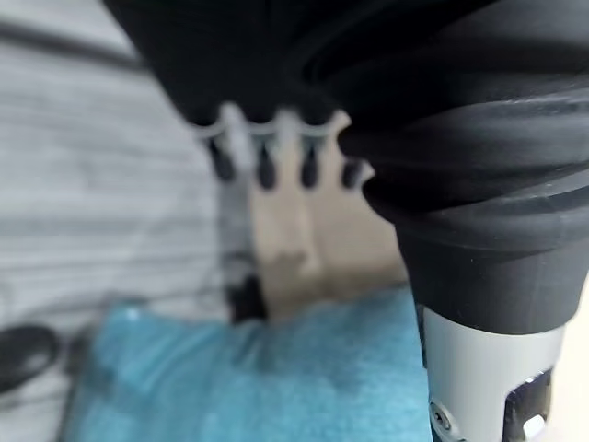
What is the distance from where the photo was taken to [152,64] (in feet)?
0.247

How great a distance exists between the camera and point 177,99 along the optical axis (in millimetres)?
89

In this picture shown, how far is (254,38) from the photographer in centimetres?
6.4

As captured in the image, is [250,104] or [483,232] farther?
[250,104]

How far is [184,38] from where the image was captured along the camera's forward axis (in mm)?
66

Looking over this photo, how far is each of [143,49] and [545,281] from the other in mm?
114

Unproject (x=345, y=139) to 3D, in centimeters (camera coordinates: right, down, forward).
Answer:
(1.2, -2.5, 7.5)

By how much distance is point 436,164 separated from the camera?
0.060m

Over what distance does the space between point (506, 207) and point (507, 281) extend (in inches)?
0.84

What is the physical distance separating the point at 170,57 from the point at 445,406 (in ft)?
0.439

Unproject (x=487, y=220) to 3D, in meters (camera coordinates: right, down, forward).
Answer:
(0.040, -0.004, 0.063)

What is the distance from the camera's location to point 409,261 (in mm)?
87

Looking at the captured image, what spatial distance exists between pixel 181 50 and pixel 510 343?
0.374 feet

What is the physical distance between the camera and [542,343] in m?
0.079

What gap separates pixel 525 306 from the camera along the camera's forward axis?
73mm

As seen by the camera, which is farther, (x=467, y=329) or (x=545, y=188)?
(x=467, y=329)

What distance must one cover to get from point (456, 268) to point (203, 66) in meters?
0.084

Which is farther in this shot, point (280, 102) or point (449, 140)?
point (280, 102)

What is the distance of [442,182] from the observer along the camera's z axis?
2.51 inches

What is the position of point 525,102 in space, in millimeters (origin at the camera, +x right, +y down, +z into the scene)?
(41, -24, 52)

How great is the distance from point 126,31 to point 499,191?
9.0 cm
